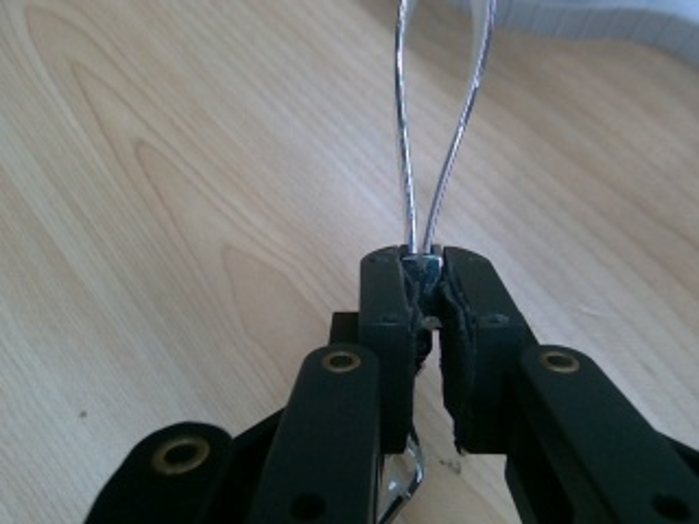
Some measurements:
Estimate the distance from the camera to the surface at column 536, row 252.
about 164 millimeters
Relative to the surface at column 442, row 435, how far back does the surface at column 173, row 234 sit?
about 29 millimeters
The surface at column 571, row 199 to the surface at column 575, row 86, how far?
about 49 millimeters
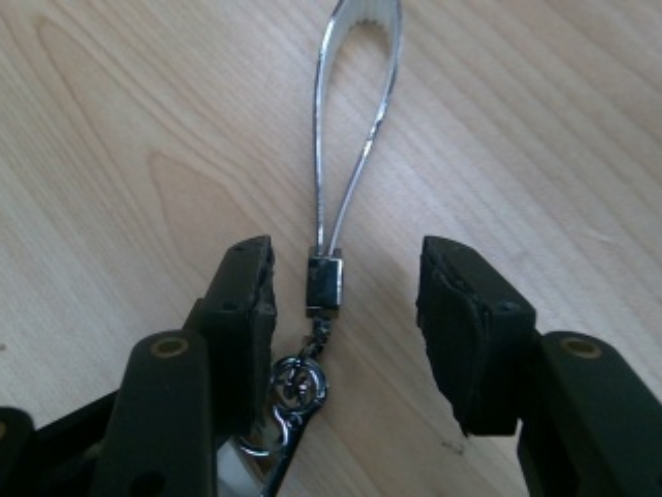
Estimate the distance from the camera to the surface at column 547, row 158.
about 130 millimeters
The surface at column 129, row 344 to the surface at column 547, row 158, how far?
about 131 millimeters
